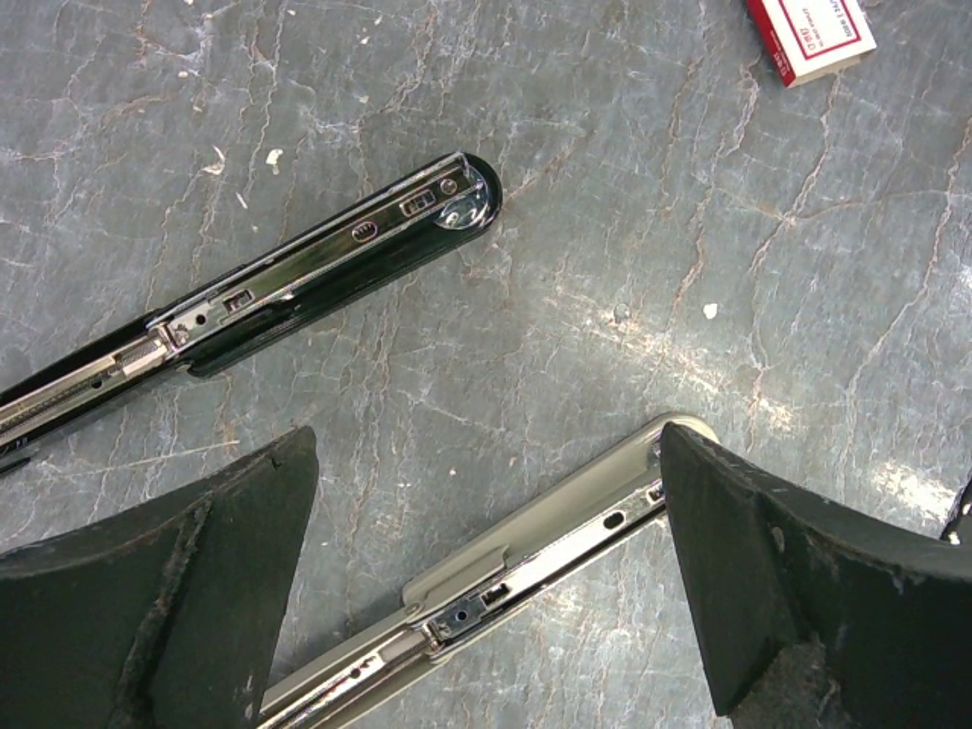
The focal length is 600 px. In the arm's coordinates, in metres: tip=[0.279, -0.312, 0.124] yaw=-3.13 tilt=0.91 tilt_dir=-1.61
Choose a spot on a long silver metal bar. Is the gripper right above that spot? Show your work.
Long silver metal bar: at (596, 509)
Going straight down, the gripper lands at: (475, 421)
Gap right in the image ≈ 0.048 m
Gap up in the image ≈ -0.035 m
Image right, in the arm's axes = (cos(yaw), sin(yaw)) = (cos(-3.13), sin(-3.13)) = (-1.000, -0.012)
Image up, in the arm's axes = (-sin(yaw), cos(yaw)) = (0.012, -1.000)
Move = gap right * image right + gap up * image up = 0.048 * (-1.000, -0.012) + (-0.035) * (0.012, -1.000) = (-0.048, 0.034) m
Target = tip + move = (0.279, -0.312) + (-0.048, 0.034) = (0.231, -0.278) m
Length of the move = sqrt((-0.048)^2 + 0.034^2) = 0.059 m
Lined up (within 0.02 m)? 0.059 >= 0.02, so no
